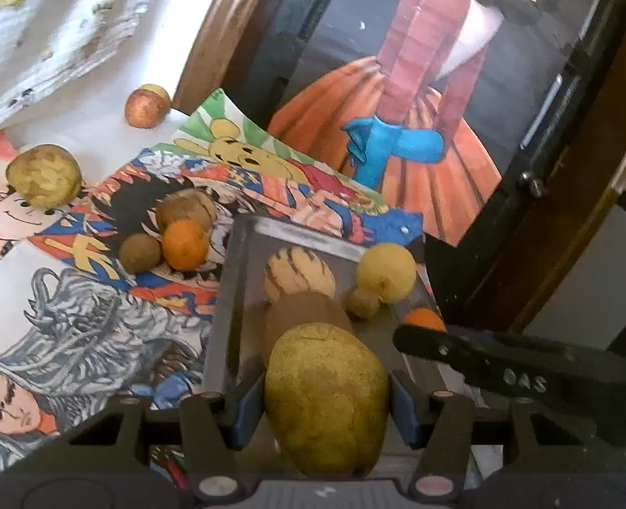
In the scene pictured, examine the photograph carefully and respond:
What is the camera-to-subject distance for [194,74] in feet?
1.864

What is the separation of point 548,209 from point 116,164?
3.191ft

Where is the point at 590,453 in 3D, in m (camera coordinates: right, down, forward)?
(0.057, 0.039, 0.051)

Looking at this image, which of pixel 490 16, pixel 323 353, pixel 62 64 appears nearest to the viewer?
pixel 323 353

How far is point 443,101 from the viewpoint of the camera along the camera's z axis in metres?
0.797

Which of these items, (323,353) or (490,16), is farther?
(490,16)

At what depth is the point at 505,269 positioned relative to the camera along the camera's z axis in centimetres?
94.1

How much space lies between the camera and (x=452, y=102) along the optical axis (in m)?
0.798

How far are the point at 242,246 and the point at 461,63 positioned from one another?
755mm

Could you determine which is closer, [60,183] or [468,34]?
[60,183]

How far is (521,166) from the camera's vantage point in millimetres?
872

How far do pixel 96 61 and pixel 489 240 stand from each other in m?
1.015

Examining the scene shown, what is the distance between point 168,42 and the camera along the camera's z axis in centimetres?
53.6

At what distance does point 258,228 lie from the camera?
14.29 inches

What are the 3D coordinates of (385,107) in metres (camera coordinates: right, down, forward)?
(0.165, -0.348, 0.808)

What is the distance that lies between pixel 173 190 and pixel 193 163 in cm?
6.9

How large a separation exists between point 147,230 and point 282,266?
4.99 inches

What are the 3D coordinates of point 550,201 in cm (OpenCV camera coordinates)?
(63.6, -15.9, 84.3)

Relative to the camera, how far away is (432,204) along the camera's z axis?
3.043ft

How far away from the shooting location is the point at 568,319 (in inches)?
26.06

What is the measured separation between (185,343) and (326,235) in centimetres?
22.2

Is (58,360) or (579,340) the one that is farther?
(579,340)

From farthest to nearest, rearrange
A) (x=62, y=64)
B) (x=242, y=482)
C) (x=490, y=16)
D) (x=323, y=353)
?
(x=490, y=16) > (x=62, y=64) > (x=323, y=353) > (x=242, y=482)
